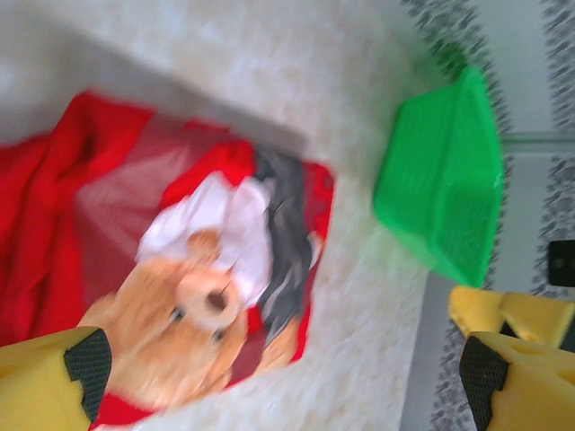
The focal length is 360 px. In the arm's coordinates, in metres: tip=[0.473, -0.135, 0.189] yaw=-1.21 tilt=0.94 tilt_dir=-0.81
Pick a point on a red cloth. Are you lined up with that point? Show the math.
Red cloth: pixel (45, 170)
Going straight down, the gripper lands at: (76, 262)
Error right in the picture ≈ -0.009 m
Error up in the picture ≈ 0.046 m
Picture right, in the arm's axes = (cos(yaw), sin(yaw)) = (cos(-1.21), sin(-1.21)) = (0.353, -0.936)
Picture up, in the arm's axes = (-sin(yaw), cos(yaw)) = (0.936, 0.353)
Move = error right × picture right + error up × picture up = -0.009 × (0.353, -0.936) + 0.046 × (0.936, 0.353) = (0.040, 0.025) m
New position = tip + move = (0.473, -0.135) + (0.040, 0.025) = (0.513, -0.110) m
Distance to move = √(0.040² + 0.025²) = 0.047 m
Lined up (within 0.02 m)? 0.047 ≥ 0.02, so no
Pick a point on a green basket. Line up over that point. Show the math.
Green basket: pixel (437, 193)
Going straight down, the gripper lands at: (76, 262)
Error right in the picture ≈ 0.370 m
Error up in the picture ≈ 0.022 m
Picture right, in the arm's axes = (cos(yaw), sin(yaw)) = (cos(-1.21), sin(-1.21)) = (0.353, -0.936)
Picture up, in the arm's axes = (-sin(yaw), cos(yaw)) = (0.936, 0.353)
Move = error right × picture right + error up × picture up = 0.370 × (0.353, -0.936) + 0.022 × (0.936, 0.353) = (0.151, -0.339) m
New position = tip + move = (0.473, -0.135) + (0.151, -0.339) = (0.624, -0.474) m
Distance to move = √(0.151² + (-0.339)²) = 0.371 m
Lined up to begin with (within 0.02 m)? 0.371 ≥ 0.02, so no
